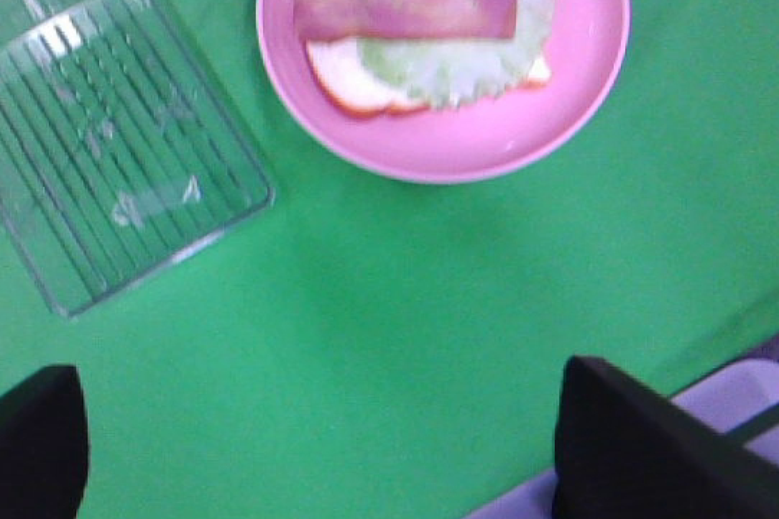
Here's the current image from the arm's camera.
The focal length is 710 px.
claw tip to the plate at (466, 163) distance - 0.308 meters
